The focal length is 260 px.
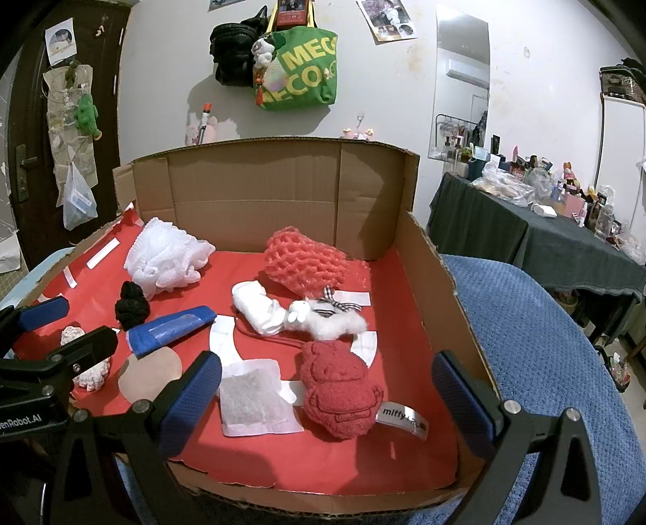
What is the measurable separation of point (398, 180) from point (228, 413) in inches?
10.11

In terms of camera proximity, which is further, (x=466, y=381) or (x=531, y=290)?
(x=531, y=290)

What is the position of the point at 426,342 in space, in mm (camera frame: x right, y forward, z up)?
(70, 156, -53)

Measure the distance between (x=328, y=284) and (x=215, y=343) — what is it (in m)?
0.11

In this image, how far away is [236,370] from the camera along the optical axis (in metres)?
0.16

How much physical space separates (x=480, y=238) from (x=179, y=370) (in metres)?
0.88

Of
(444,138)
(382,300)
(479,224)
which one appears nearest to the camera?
(382,300)

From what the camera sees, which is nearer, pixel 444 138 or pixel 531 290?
pixel 531 290

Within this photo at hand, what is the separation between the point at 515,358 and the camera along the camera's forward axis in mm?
172

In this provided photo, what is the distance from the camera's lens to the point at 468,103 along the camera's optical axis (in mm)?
2984

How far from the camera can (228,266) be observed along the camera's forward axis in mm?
282

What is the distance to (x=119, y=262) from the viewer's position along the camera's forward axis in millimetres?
238

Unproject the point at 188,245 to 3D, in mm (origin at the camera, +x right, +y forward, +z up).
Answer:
(-130, 223, 18)

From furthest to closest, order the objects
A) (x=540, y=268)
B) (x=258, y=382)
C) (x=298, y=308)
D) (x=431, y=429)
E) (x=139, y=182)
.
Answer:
1. (x=540, y=268)
2. (x=139, y=182)
3. (x=298, y=308)
4. (x=258, y=382)
5. (x=431, y=429)

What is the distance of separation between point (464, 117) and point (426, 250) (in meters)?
4.28

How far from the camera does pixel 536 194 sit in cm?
71.8

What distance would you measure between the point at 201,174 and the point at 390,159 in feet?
0.70

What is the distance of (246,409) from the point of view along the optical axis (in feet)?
0.40

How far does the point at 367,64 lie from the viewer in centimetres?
87.1

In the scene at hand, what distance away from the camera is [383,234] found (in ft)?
0.94

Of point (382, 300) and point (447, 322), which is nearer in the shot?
point (447, 322)

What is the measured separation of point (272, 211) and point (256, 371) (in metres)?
0.18

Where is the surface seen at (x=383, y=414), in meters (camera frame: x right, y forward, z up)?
(0.033, 0.118, -0.082)
